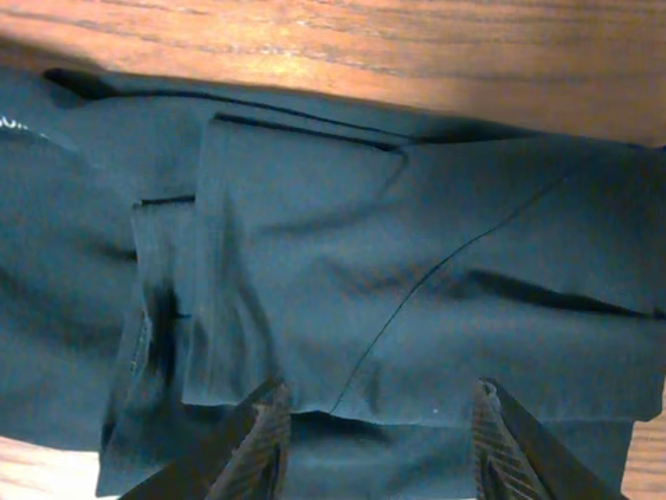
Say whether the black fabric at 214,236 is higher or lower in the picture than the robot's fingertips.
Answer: Higher
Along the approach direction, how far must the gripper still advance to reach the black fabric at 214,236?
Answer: Approx. 105 mm
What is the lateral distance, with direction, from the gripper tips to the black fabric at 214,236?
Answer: 72 mm to the left
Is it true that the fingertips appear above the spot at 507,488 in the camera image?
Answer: Yes
